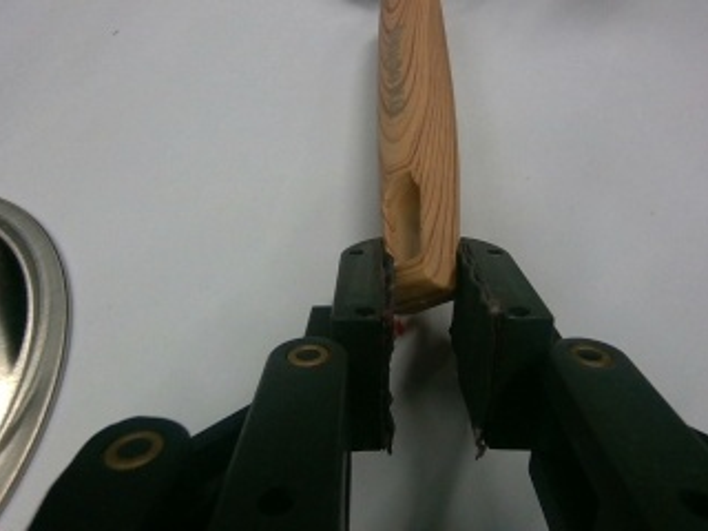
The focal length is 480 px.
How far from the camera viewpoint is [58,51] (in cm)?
20.3

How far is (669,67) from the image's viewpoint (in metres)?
0.145

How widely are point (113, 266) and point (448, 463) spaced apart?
10.3cm

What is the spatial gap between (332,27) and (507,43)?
65 millimetres

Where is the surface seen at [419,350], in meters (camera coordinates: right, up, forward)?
(0.014, -0.018, 0.103)

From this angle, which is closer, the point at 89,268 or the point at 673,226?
the point at 673,226

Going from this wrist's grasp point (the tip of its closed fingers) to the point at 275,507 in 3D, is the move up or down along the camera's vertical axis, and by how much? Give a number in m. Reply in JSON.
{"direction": "down", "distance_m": 0.018}

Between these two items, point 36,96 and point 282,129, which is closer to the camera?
point 282,129

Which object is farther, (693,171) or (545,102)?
(545,102)

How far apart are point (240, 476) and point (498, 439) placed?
4.4 centimetres

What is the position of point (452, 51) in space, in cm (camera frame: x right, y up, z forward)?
(3.4, 7.4, 16.4)

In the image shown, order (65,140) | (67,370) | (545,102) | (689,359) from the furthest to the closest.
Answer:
(65,140), (545,102), (67,370), (689,359)

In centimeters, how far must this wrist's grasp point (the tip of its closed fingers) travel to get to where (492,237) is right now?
2.6

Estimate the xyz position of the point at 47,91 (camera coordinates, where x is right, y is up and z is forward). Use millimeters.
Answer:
(-118, 67, 188)

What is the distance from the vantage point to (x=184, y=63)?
0.185 meters

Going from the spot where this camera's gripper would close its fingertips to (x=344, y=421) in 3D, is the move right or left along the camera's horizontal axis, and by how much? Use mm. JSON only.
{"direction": "left", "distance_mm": 17}

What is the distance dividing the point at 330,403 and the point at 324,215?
8.0 cm

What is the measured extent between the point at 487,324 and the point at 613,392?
20mm

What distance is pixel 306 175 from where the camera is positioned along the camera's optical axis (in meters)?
0.143

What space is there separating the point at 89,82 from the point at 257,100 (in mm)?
73

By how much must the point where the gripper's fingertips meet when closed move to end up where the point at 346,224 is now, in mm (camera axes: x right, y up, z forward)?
(-17, 18, 19)

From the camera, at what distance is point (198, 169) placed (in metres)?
0.152

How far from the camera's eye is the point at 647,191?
0.122 metres

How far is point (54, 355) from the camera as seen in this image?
12.2 centimetres

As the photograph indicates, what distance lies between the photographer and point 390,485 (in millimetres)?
95

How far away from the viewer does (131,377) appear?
0.385ft

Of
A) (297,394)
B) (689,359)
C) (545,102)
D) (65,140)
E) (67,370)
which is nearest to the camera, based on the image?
(297,394)
